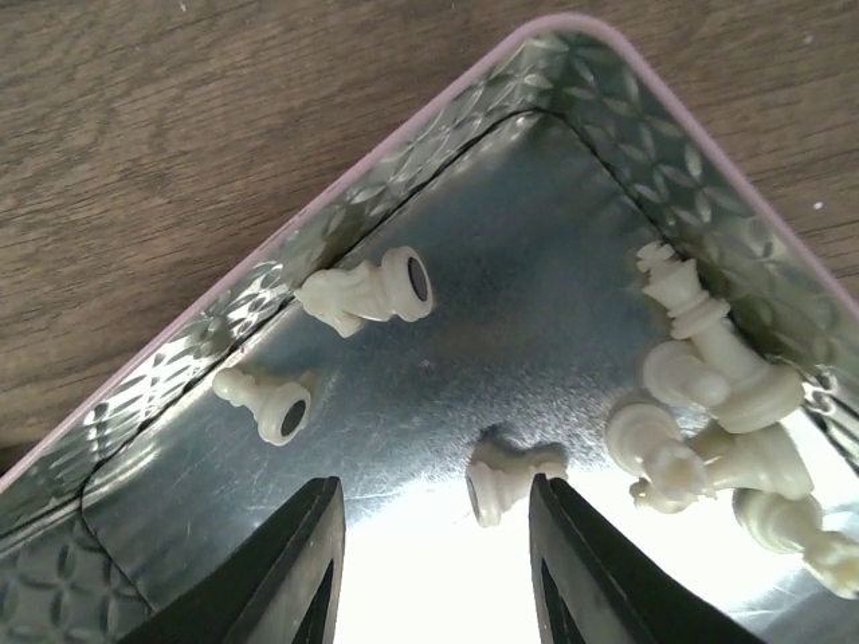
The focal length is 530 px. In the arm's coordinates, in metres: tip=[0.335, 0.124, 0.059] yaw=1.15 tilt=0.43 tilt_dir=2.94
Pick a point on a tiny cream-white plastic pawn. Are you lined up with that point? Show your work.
Tiny cream-white plastic pawn: pixel (785, 526)
Spot straight below the gripper: (450, 450)
Offset right in the picture ≈ 0.077 m
Offset up in the picture ≈ -0.011 m
Picture right, in the arm's axes = (cos(yaw), sin(yaw)) = (cos(1.15), sin(1.15)) = (0.408, 0.913)
Picture up, in the arm's axes = (-sin(yaw), cos(yaw)) = (-0.913, 0.408)
Move = offset right · picture right + offset up · picture up = 0.077 · (0.408, 0.913) + (-0.011) · (-0.913, 0.408) = (0.041, 0.066) m
Target = tip + move = (0.335, 0.124) + (0.041, 0.066) = (0.376, 0.190) m
Length of the move = √(0.041² + 0.066²) = 0.078 m
Lined up (within 0.02 m)? 0.078 ≥ 0.02, so no
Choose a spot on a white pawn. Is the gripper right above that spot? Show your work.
White pawn: pixel (278, 405)
Spot straight below the gripper: (450, 450)
Offset right in the picture ≈ -0.040 m
Offset up in the picture ≈ 0.014 m
Picture right, in the arm's axes = (cos(yaw), sin(yaw)) = (cos(1.15), sin(1.15)) = (0.408, 0.913)
Picture up, in the arm's axes = (-sin(yaw), cos(yaw)) = (-0.913, 0.408)
Move = offset right · picture right + offset up · picture up = -0.040 · (0.408, 0.913) + 0.014 · (-0.913, 0.408) = (-0.029, -0.031) m
Target = tip + move = (0.335, 0.124) + (-0.029, -0.031) = (0.306, 0.093) m
Length of the move = √((-0.029)² + (-0.031)²) = 0.042 m
Lined up (within 0.02 m)? 0.042 ≥ 0.02, so no
